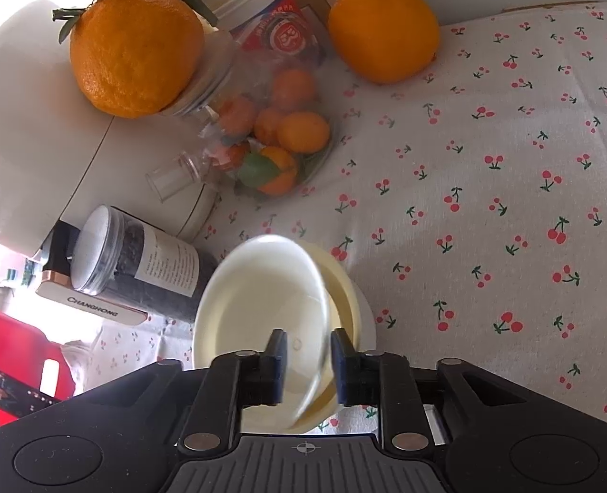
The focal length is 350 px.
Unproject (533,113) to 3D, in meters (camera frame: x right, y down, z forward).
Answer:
(0.169, -0.099, 0.210)

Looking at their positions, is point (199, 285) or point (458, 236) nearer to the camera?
point (458, 236)

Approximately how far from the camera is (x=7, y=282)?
182.6cm

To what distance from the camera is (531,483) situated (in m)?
0.039

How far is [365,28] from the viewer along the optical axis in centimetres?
23.5

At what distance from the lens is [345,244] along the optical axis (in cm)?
25.8

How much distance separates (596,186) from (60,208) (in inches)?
16.07

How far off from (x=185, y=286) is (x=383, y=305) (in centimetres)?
16.4

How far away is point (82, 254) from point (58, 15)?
0.619ft

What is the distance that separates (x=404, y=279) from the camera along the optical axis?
0.744 feet

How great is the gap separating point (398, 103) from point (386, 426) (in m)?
0.273

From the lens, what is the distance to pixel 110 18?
0.540ft

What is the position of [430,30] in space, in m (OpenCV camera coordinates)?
(0.104, -0.179, 0.242)

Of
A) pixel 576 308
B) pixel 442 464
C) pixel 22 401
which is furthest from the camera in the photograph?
pixel 22 401

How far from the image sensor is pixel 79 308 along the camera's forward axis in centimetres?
28.0

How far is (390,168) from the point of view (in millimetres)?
261

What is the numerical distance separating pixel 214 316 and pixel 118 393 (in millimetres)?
127

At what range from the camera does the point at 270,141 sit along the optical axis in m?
0.280

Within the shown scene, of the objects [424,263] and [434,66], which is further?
[434,66]

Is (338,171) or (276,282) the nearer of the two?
(276,282)

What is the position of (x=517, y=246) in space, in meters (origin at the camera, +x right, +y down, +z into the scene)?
(0.132, 0.000, 0.191)

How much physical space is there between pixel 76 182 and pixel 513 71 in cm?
37.1

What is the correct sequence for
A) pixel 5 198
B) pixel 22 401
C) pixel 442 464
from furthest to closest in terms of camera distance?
pixel 22 401
pixel 5 198
pixel 442 464
